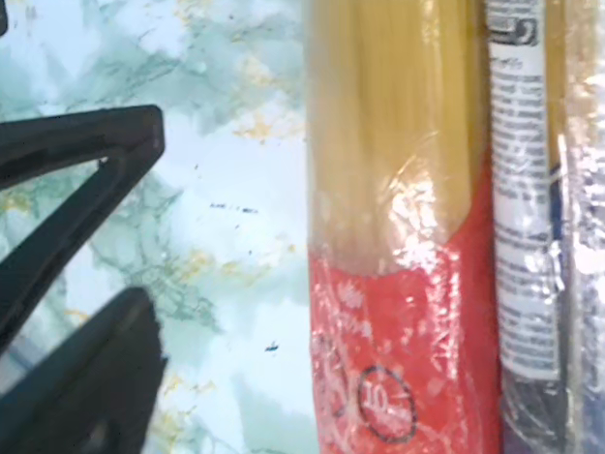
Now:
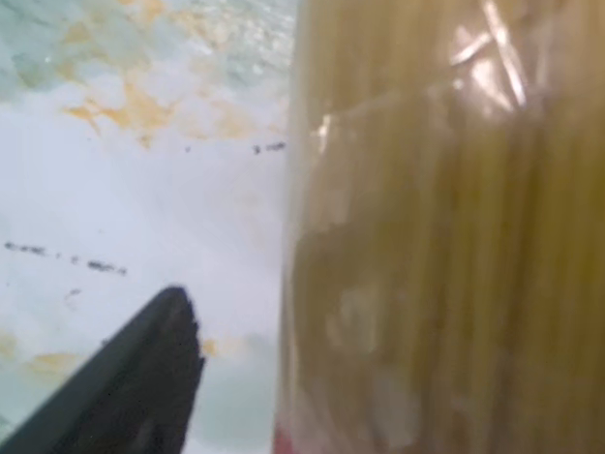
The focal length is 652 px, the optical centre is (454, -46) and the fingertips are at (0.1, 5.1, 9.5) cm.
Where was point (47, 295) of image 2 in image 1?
[227, 229]
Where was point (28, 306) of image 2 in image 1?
[219, 236]
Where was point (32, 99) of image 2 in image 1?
[220, 129]
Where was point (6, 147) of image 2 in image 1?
[210, 155]
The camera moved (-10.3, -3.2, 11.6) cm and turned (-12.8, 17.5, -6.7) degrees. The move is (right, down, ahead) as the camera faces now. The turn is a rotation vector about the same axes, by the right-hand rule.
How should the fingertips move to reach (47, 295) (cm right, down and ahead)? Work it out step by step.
In image 1: (227, 229)
Lens distortion: small
With the camera's turn undone = (227, 229) rotated by (12.8, -17.5, 6.7) degrees = (-33, 59)
Parallax in y = 59 - 295 = -236 px
Pixels from centre = 59 - (-46) = 105 px
Depth = (focal length * move down - pixels from centre * move ahead) / parallax = (652 * (-3.2) - 105 * 11.6) / (-236) = (-2086.4 - 1218) / (-236) = -3304.4 / (-236) = 14.0 cm
Right of the camera: about -8.8 cm
Down from the camera: about 6.9 cm
From the fingertips = (right, down, depth) - fingertips = (-8.8, 6.9, 14.0) - (0.1, 5.1, 9.5) = (-8.9, 1.8, 4.5) cm
Between the fingers? no
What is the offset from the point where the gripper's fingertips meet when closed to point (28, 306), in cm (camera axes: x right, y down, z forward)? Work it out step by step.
In image 1: (219, 236)
Lens distortion: small
With the camera's turn undone = (219, 236) rotated by (12.8, -17.5, 6.7) degrees = (-44, 66)
Parallax in y = 66 - 306 = -240 px
Pixels from centre = 66 - (-46) = 112 px
Depth = (focal length * move down - pixels from centre * move ahead) / parallax = (652 * (-3.2) - 112 * 11.6) / (-240) = (-2086.4 - 1299.2) / (-240) = -3385.6 / (-240) = 14.1 cm
Right of the camera: about -9.3 cm
Down from the camera: about 7.1 cm
From the fingertips = (right, down, depth) - fingertips = (-9.3, 7.1, 14.1) - (0.1, 5.1, 9.5) = (-9.4, 2.0, 4.6) cm
Between the fingers? no
